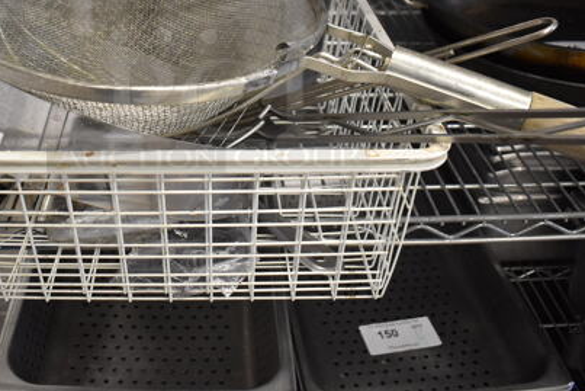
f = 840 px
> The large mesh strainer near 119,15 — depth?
76.6cm
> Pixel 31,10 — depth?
73.3cm
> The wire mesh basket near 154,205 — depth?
58.8cm
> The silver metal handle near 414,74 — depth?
58.1cm
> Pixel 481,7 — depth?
90.3cm
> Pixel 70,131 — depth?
58.8cm
